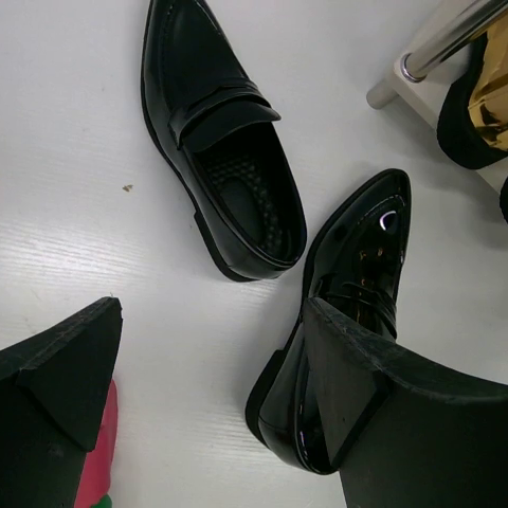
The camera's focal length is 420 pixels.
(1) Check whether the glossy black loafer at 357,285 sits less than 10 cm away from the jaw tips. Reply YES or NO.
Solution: NO
